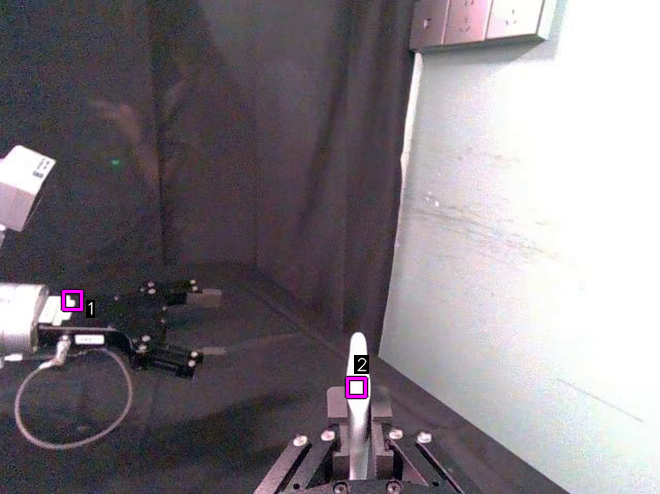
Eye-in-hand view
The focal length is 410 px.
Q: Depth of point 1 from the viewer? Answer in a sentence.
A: Point 1 sits 14.1 inches from the camera.
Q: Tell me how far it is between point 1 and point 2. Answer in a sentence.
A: The estimated distance from point 2 to point 1 is 12.5 inches.
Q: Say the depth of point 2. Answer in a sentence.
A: Point 2 sits 5.8 inches from the camera.
